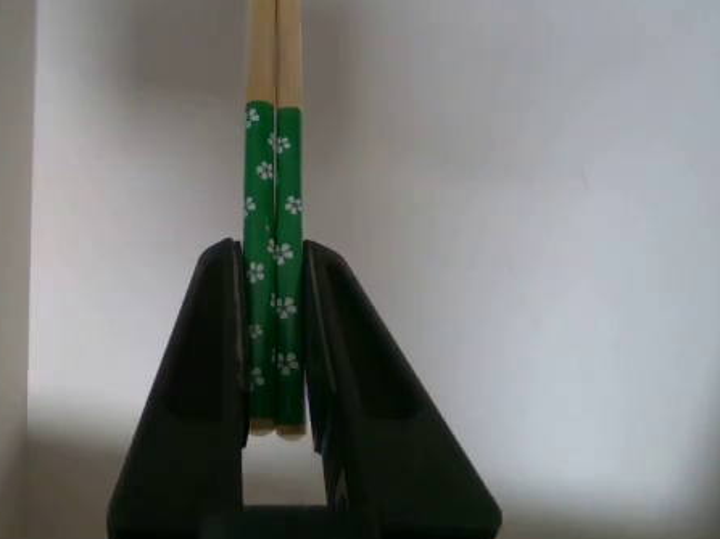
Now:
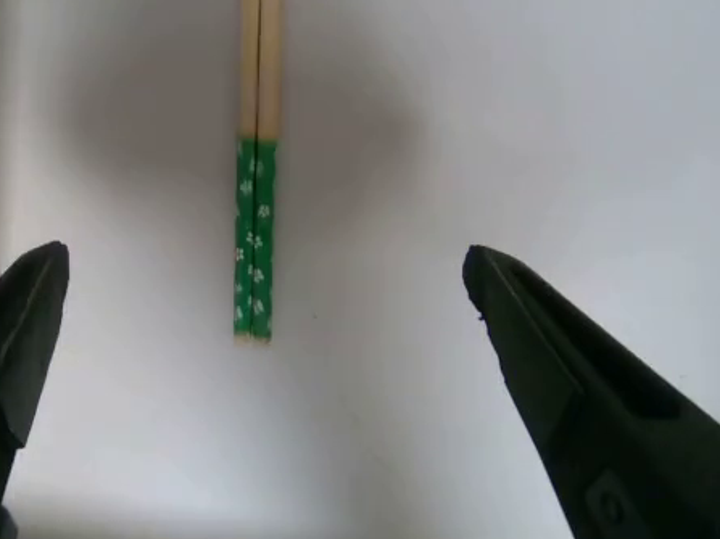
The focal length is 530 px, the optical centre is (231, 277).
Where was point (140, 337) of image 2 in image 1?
[154, 266]
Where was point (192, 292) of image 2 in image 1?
[202, 223]
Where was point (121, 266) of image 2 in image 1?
[135, 198]
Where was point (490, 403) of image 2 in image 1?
[482, 329]
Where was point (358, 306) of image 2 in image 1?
[359, 237]
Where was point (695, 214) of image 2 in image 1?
[686, 148]
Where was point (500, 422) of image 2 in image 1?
[490, 347]
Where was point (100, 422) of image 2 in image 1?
[117, 346]
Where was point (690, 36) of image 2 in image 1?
out of view
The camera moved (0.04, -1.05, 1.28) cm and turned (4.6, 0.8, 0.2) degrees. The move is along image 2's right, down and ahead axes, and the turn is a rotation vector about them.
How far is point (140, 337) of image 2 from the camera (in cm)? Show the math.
In image 1: (154, 266)
Lens distortion: small
With the camera's turn undone = (154, 266) rotated by (-4.6, -0.8, -0.2) degrees = (146, 309)
Parallax in y = 309 − 337 = -28 px
Pixels from centre = 309 − 277 = 32 px
Depth = (focal length × move down − pixels from centre × move ahead) ÷ parallax = (530 × (-1.05) − 32 × 1.28) ÷ (-28) = (-556.5 − 40.96) ÷ (-28) = -597.46 ÷ (-28) = 21.3 cm
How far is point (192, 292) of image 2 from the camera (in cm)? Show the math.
In image 1: (202, 223)
Lens distortion: small
With the camera's turn undone = (202, 223) rotated by (-4.6, -0.8, -0.2) degrees = (195, 266)
Parallax in y = 266 − 292 = -26 px
Pixels from centre = 266 − 277 = -11 px
Depth = (focal length × move down − pixels from centre × move ahead) ÷ parallax = (530 × (-1.05) − (-11) × 1.28) ÷ (-26) = (-556.5 − (-14.08)) ÷ (-26) = -542.42 ÷ (-26) = 20.9 cm
